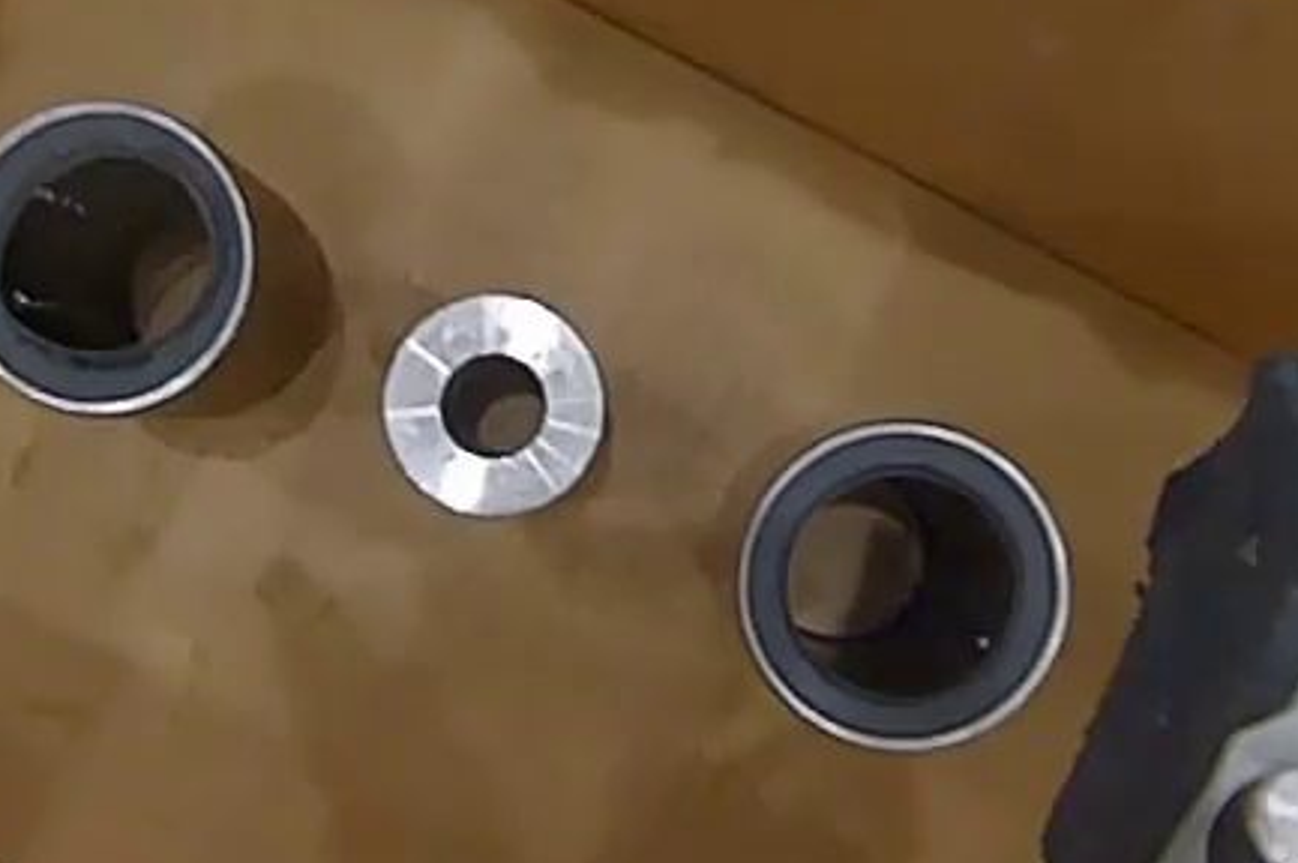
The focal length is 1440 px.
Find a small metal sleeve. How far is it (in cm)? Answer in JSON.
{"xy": [948, 639], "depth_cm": 24.1}
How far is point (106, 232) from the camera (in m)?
0.255
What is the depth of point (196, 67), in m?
0.301
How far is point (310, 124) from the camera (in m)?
0.299
